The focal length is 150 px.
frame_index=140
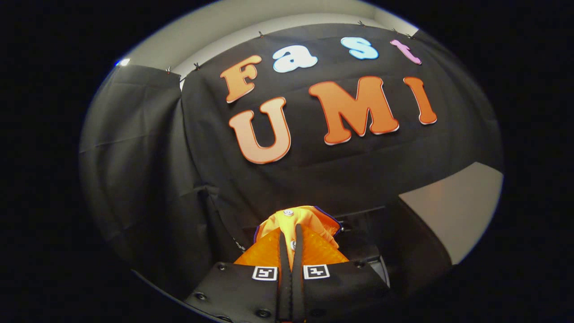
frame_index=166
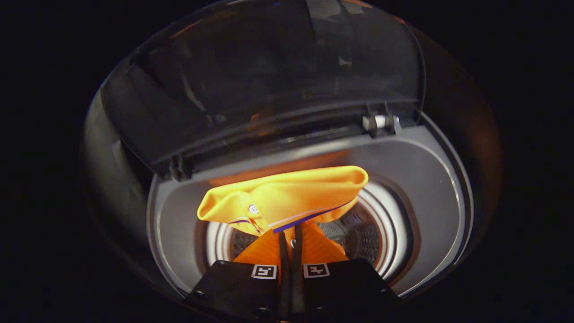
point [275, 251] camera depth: 8.5 centimeters
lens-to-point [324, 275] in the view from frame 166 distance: 4.7 centimeters
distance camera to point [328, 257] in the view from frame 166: 7.1 centimeters
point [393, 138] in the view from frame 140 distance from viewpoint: 54.3 centimeters
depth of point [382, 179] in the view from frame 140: 59.3 centimeters
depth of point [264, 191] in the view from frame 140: 78.0 centimeters
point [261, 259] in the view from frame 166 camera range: 7.3 centimeters
